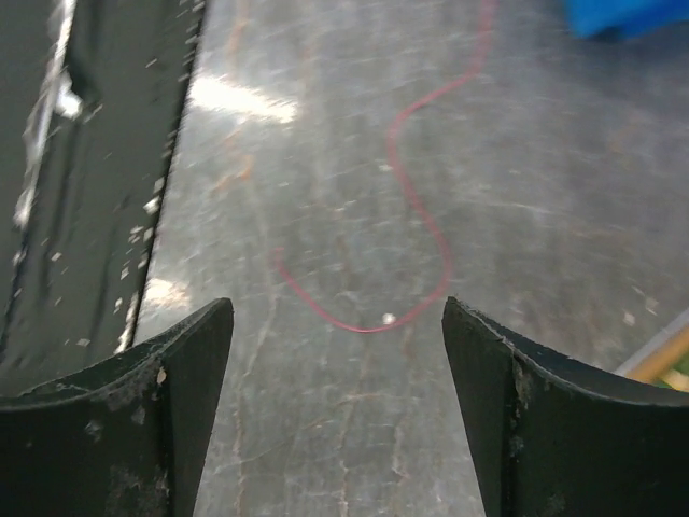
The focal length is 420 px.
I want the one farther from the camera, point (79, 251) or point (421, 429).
Point (421, 429).
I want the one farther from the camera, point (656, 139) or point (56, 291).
Point (656, 139).
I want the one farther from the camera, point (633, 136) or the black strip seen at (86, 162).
Point (633, 136).
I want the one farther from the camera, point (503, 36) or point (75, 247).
Point (503, 36).
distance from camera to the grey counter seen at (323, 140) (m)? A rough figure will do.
About 0.26 meters.
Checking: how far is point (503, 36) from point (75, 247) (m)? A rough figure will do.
About 0.30 meters.
